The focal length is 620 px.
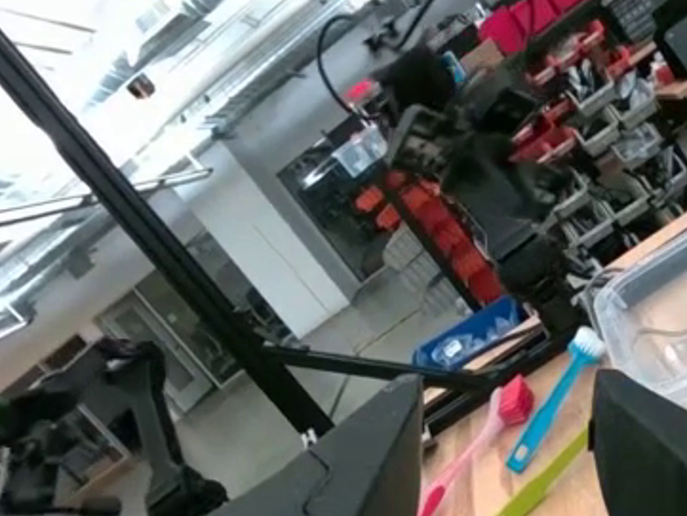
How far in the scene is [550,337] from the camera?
77.7cm

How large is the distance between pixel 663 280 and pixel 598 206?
6.673 ft

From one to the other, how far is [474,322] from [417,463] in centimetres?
270.3

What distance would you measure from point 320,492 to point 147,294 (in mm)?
5818

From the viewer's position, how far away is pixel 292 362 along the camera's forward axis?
0.829m

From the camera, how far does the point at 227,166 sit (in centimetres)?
582.6

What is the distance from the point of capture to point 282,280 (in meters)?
5.892

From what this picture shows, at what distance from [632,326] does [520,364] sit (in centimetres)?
35.9

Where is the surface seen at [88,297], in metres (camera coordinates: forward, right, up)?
(5.745, -2.179, -0.360)

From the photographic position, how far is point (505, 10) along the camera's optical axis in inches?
87.80

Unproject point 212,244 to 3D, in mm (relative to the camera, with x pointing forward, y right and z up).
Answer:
(5974, -1180, 114)

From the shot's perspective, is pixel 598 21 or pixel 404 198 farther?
pixel 404 198

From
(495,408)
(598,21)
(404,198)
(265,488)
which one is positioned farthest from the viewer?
(404,198)

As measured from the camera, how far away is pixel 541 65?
7.216ft

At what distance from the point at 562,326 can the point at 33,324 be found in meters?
5.840

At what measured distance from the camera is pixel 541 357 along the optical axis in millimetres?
772

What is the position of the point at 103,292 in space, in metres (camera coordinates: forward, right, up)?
(5.726, -2.046, -0.310)

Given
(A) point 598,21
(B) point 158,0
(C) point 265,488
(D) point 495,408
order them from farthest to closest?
1. (B) point 158,0
2. (A) point 598,21
3. (D) point 495,408
4. (C) point 265,488

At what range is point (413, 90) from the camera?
0.571m

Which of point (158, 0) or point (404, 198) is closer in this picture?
point (404, 198)

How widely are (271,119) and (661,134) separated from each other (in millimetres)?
4022

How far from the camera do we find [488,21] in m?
2.253

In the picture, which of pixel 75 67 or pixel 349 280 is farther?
pixel 349 280
